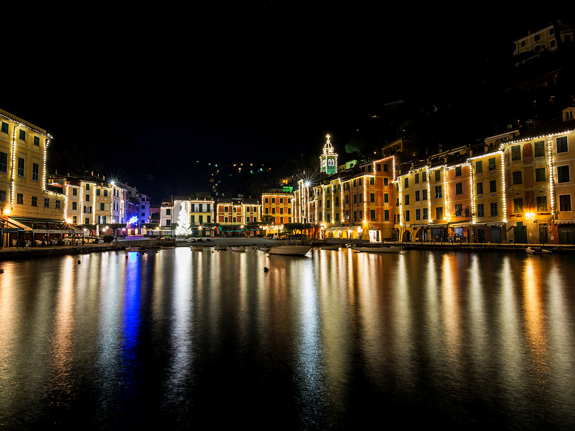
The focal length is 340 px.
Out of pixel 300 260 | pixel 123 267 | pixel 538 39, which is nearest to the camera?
pixel 123 267

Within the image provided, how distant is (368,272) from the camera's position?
1869cm

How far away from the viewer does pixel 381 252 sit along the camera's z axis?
119 feet

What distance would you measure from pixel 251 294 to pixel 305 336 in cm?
511

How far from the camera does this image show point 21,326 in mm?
7071

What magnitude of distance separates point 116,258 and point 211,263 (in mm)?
10506

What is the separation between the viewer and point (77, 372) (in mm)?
4811

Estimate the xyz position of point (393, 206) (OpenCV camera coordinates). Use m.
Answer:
(17.12, -1.45, 58.20)

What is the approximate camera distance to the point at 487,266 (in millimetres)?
22142

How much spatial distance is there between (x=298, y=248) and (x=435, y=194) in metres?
27.4

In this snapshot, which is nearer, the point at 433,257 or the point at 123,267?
the point at 123,267

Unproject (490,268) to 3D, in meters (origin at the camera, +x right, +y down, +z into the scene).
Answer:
(11.56, 3.05, 20.91)

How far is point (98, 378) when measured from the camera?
15.2ft

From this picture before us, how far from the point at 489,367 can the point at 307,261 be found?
20864 mm

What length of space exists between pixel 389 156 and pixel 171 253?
44.2 metres

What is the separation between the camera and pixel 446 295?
12.0 metres

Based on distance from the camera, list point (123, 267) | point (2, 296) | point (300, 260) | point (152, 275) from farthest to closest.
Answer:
point (300, 260) > point (123, 267) > point (152, 275) > point (2, 296)

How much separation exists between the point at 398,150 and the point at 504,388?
201 ft

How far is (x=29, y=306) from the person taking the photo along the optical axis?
9048 millimetres

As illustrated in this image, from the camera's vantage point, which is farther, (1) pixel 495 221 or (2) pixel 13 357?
(1) pixel 495 221

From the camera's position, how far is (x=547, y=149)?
37.6m

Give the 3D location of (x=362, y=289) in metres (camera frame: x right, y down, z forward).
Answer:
(2.74, 2.79, 13.16)

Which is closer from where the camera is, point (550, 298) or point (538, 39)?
point (550, 298)
